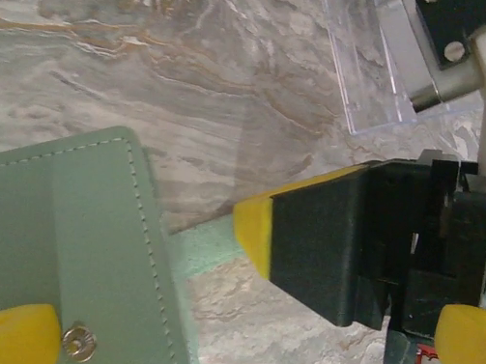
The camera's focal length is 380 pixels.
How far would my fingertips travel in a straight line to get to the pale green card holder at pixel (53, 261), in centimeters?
Around 8.2 centimeters to the pale green card holder at pixel (53, 261).

